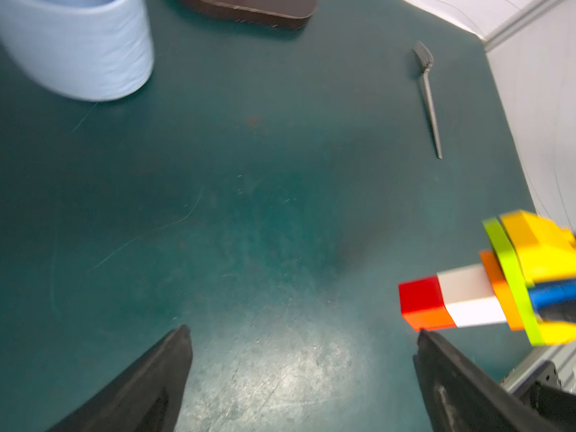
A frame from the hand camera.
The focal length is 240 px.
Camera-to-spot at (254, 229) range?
Looks like 263 millimeters.
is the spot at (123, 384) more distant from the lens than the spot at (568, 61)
Nope
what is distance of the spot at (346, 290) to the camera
Somewhere near 294 millimeters.
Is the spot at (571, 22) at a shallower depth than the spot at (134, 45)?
Nope
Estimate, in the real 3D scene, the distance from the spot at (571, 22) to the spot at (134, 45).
That's roughly 881 millimeters.
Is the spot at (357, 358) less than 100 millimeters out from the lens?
Nope
